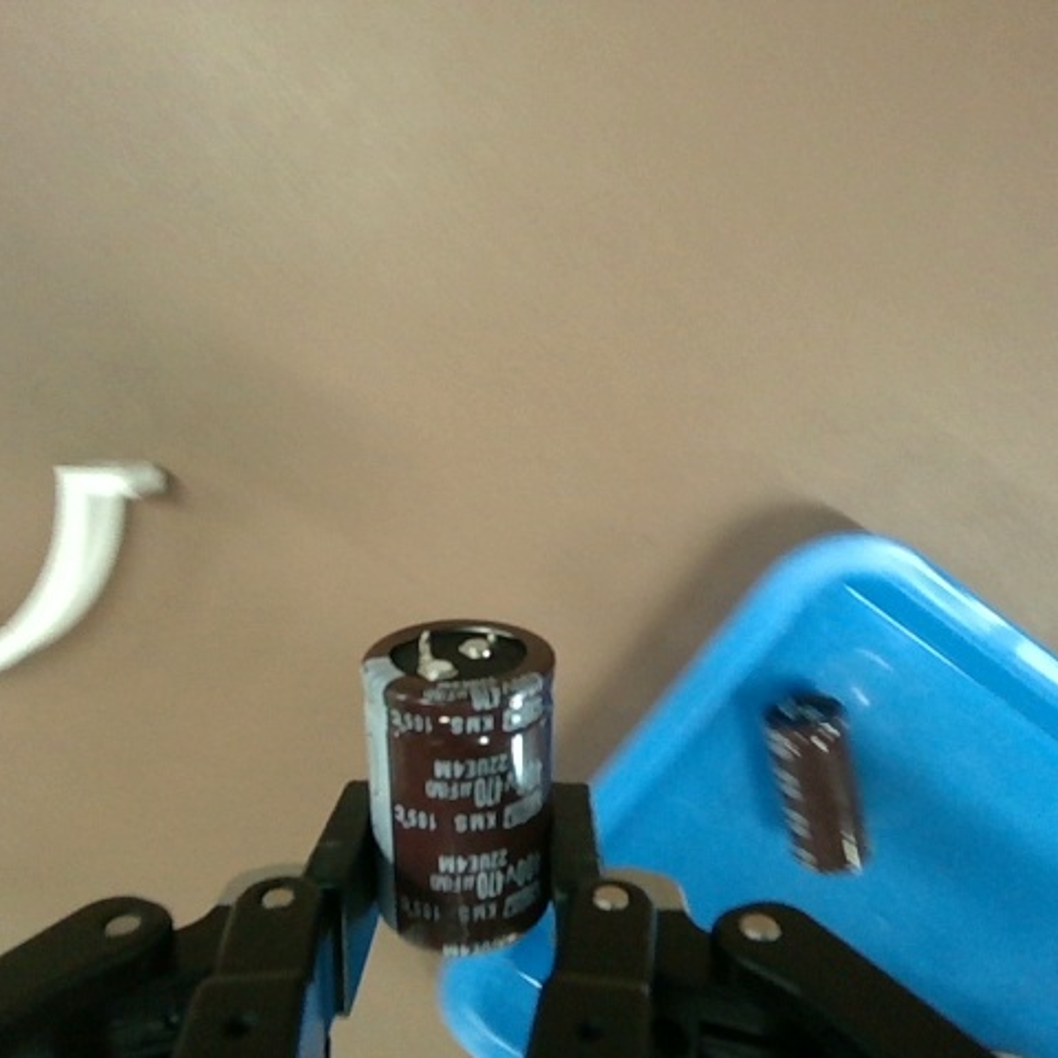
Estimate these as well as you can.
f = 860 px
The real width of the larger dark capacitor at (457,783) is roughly 2.9 centimetres.
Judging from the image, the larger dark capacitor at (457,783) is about 5.3 centimetres long.
